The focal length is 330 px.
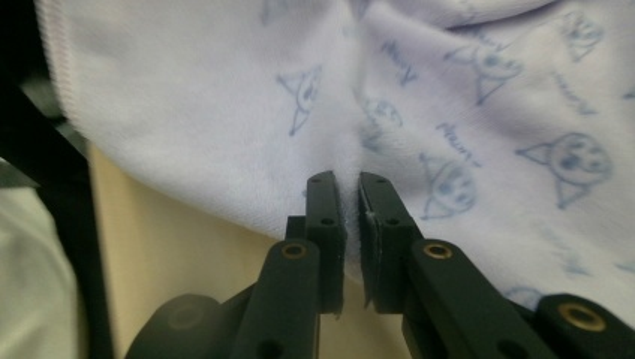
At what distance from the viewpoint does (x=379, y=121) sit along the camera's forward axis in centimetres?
14.1

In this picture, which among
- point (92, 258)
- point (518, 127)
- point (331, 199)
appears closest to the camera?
point (331, 199)

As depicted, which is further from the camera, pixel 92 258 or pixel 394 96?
pixel 92 258

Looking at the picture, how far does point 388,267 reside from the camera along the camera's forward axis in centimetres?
7.7

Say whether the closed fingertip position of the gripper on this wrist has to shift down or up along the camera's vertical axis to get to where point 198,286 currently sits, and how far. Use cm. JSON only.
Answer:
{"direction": "down", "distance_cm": 3.5}

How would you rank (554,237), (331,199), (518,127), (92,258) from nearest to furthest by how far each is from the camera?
(331,199), (554,237), (518,127), (92,258)

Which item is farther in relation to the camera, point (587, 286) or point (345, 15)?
point (345, 15)

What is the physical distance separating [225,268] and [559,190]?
0.140 metres

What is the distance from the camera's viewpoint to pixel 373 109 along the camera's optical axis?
15.1 centimetres

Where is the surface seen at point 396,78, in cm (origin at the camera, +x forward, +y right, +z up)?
(16.5, 4.0, 5.1)

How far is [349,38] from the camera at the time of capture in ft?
0.551

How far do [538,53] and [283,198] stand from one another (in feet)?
0.497

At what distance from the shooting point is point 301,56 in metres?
0.170

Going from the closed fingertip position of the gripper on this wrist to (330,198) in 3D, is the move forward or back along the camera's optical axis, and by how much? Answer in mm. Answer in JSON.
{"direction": "back", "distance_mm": 21}

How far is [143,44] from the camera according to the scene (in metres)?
0.163

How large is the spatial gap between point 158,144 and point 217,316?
0.112 meters

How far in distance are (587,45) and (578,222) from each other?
0.105 m

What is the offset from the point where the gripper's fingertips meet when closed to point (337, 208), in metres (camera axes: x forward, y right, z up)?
(-0.025, -0.003, -0.001)

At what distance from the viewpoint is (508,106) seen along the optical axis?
0.485 feet

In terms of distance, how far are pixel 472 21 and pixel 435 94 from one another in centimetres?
5.4

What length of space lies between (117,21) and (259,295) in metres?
0.164

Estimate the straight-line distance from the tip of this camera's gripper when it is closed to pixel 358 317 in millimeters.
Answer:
43

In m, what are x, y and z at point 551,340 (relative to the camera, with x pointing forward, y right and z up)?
(0.051, 0.037, -0.026)

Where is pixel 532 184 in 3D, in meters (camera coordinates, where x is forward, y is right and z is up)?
(0.136, 0.091, -0.002)

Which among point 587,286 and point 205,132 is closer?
point 587,286

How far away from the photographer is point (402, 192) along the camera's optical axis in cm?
12.9

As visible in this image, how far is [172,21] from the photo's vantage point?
16.6 centimetres
